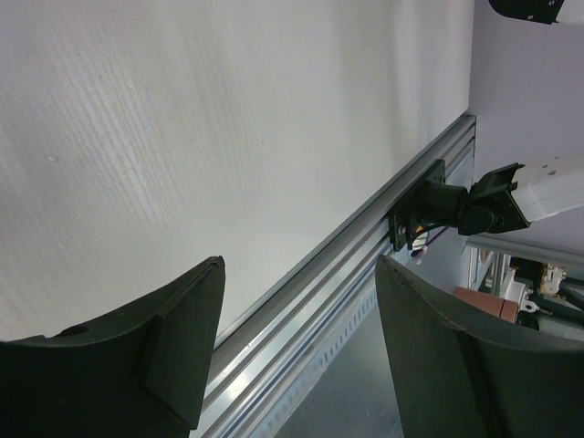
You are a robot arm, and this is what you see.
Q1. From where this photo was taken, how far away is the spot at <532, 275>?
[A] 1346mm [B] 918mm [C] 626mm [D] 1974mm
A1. [A]

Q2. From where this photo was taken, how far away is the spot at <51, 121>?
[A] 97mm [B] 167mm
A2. [B]

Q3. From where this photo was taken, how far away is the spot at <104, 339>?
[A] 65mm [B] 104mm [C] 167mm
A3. [A]

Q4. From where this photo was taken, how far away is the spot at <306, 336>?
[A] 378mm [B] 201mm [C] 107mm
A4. [A]

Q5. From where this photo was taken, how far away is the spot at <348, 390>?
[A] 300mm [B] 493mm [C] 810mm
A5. [B]

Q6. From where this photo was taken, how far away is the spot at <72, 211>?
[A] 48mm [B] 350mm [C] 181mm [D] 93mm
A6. [C]

